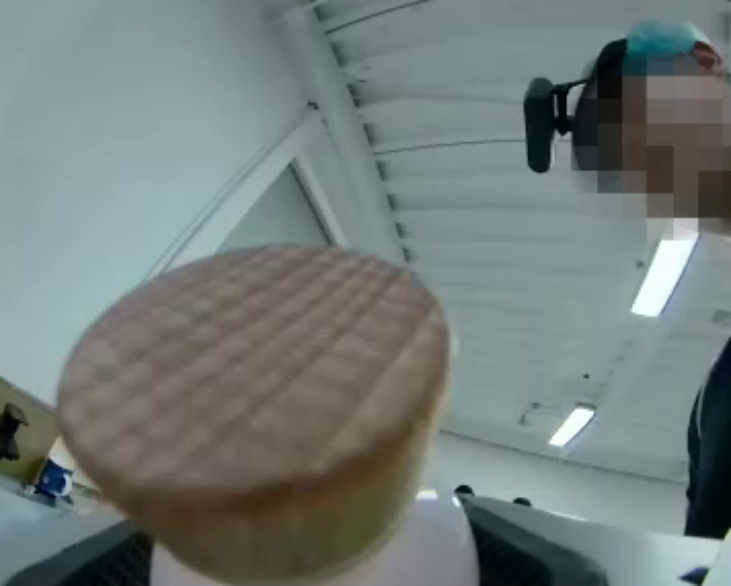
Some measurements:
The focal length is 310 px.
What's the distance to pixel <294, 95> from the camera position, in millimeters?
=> The camera is 1499 millimeters from pixel <294, 95>.
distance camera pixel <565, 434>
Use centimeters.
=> Close to 318.3 centimeters.
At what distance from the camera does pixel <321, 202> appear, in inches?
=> Around 76.5 inches.
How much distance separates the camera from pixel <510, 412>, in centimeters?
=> Looks like 365.5 centimeters.
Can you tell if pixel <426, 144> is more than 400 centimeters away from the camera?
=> no
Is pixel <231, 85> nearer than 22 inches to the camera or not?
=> no
